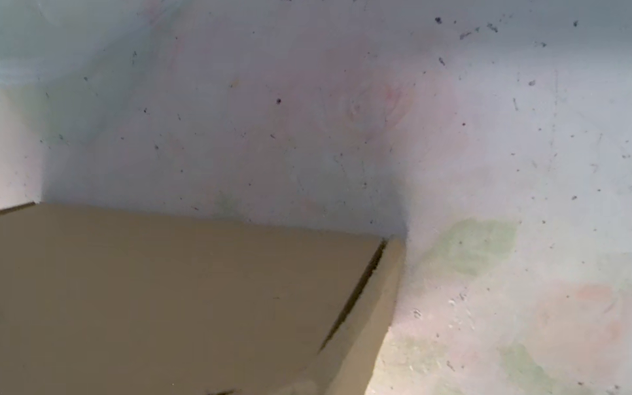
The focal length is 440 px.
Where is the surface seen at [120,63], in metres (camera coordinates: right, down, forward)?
(-0.146, -0.093, 0.321)

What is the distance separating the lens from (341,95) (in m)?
0.276

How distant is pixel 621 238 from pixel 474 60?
0.355 ft

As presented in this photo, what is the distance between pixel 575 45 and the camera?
247 mm

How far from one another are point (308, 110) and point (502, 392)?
7.24 inches

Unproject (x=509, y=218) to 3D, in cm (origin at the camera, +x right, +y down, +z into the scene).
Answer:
(9.9, 1.2, 25.2)

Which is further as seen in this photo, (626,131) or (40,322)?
(626,131)

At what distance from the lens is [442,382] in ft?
0.843

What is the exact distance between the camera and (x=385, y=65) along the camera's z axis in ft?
0.888

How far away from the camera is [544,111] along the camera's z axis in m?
0.249

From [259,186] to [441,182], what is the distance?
0.108 metres

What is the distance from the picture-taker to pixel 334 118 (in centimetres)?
27.7

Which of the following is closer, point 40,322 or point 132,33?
point 40,322

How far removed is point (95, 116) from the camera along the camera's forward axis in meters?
0.327

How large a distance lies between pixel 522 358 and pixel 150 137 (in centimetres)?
26.6

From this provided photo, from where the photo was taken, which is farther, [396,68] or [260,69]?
[260,69]

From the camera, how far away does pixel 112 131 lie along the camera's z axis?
0.322 meters
